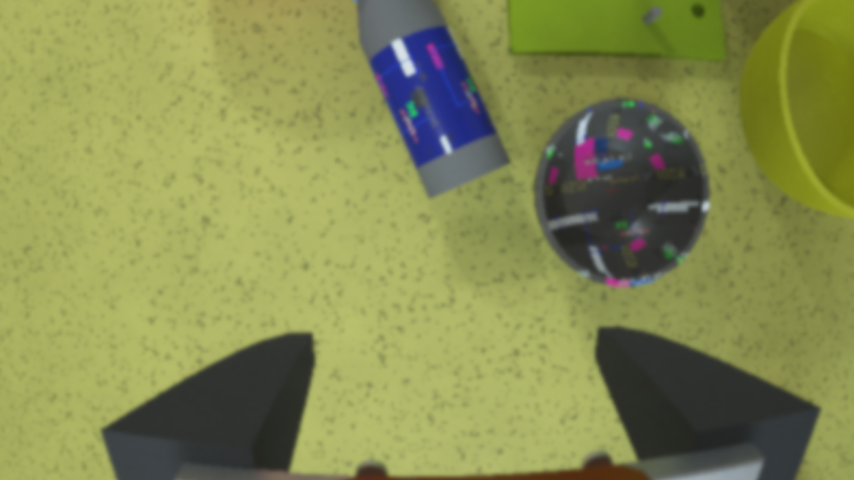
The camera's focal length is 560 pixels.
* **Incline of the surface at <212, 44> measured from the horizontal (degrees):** 0
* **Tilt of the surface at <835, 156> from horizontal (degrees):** 0
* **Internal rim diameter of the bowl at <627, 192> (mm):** 79
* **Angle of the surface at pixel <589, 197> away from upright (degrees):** 90
